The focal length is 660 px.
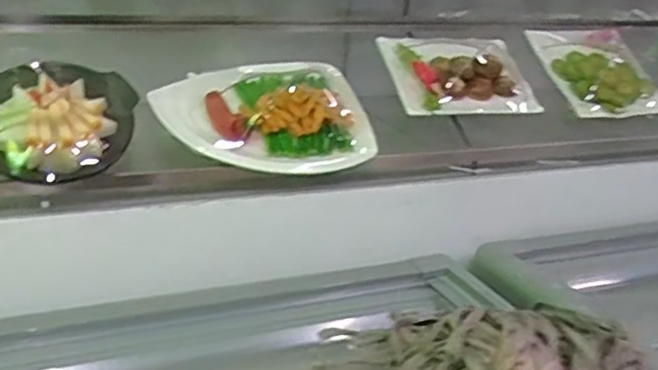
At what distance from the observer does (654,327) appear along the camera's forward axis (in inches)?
66.85

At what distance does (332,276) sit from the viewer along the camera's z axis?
42.74 inches

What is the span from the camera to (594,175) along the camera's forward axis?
4.302ft

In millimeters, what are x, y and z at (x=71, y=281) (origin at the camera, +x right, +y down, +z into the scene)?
(-391, 148, 995)

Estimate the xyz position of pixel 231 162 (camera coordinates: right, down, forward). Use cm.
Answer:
(-14.7, -3.4, 99.2)

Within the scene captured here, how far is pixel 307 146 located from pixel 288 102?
81 mm

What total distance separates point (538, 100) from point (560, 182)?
0.535 ft

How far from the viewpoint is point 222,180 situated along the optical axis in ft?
3.27

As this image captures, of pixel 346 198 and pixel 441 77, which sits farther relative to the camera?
pixel 441 77

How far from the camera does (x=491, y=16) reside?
1472mm

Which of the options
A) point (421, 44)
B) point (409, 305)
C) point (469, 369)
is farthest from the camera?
point (421, 44)

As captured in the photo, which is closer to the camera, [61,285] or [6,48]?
[61,285]

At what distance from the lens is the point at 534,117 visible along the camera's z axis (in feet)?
4.23

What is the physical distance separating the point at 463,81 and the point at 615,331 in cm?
56.3

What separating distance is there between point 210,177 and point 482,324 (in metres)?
0.45

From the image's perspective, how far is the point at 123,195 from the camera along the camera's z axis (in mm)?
970

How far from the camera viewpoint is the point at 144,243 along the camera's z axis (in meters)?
1.01

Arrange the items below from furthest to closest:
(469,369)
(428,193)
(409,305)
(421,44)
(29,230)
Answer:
1. (421,44)
2. (428,193)
3. (409,305)
4. (29,230)
5. (469,369)

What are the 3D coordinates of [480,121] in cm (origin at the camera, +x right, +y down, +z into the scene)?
(28.0, -11.9, 124.5)

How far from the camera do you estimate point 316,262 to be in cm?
115.5

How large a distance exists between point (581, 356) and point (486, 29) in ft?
2.62

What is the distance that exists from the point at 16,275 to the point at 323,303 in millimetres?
457
